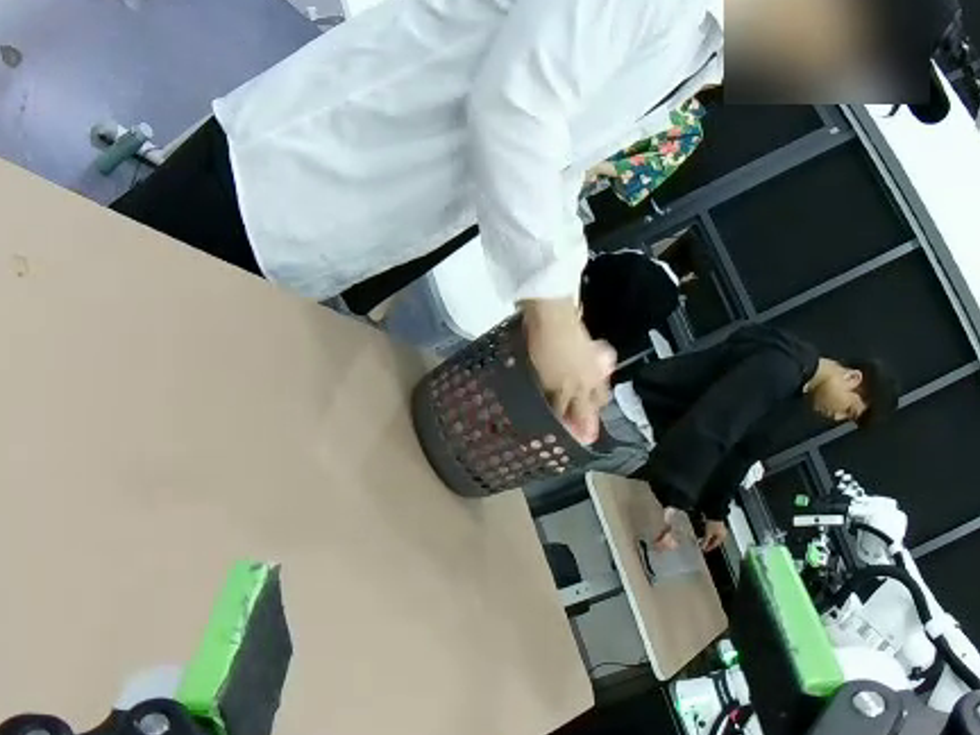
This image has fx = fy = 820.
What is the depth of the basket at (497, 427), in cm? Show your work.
Actual size ≈ 20.5 cm
Opposite edges: (453, 354), (528, 486)
Apparent size = √((528 − 453)² + (486 − 354)²) = 152 px
Depth = focal length × actual size / apparent size = 820 × 20.5 / 152 = 110.6 cm
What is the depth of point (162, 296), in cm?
72.2
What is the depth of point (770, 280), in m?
3.94
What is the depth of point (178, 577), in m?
0.59
